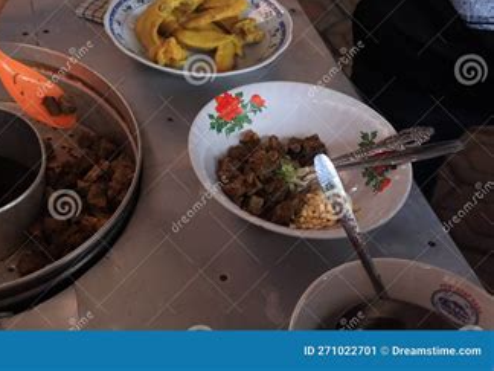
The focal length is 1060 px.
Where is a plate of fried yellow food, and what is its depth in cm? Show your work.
Location: (198, 25)
Edge pixels: (105, 19), (290, 31)
Size in pixels = sqrt((290 - 105)**2 + (31 - 19)**2) = 185 px
Physical size ~ 21.3 cm
Distance = focal length * physical size / size in pixels = 1060 * 21.3 / 185 = 122.0 cm
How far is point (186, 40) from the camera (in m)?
1.201
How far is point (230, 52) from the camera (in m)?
1.199
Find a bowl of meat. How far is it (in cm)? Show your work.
Location: (288, 144)
Edge pixels: (191, 130), (409, 188)
Size in pixels = sqrt((409 - 191)**2 + (188 - 130)**2) = 226 px
Physical size ~ 23.3 cm
Distance = focal length * physical size / size in pixels = 1060 * 23.3 / 226 = 109.3 cm
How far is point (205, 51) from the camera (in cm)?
120.5
